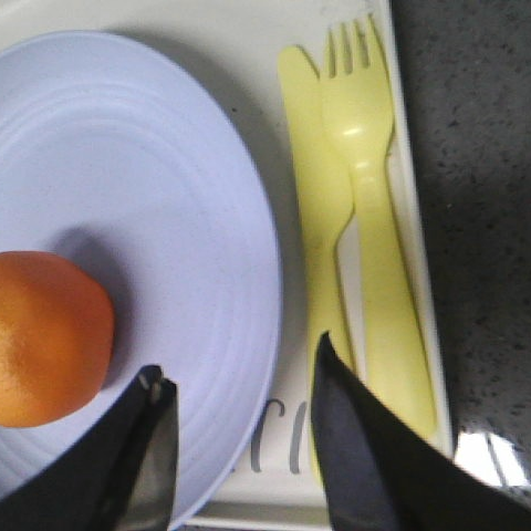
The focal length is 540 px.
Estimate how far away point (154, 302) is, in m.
0.246
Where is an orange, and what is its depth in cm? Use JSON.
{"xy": [28, 323], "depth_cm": 20.1}
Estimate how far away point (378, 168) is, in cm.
19.5
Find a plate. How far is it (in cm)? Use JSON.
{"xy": [80, 148], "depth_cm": 26.6}
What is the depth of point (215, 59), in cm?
23.4
